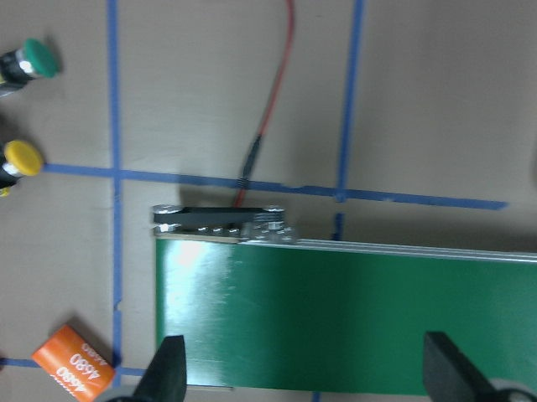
**Question:** How should I move, left or right, to get my gripper in line with the yellow button at (21,154)?
**Answer:** left

**Question:** How far should the end effector advance along its axis to be level with the yellow button at (21,154) in cm?
**Answer:** 23.0 centimeters

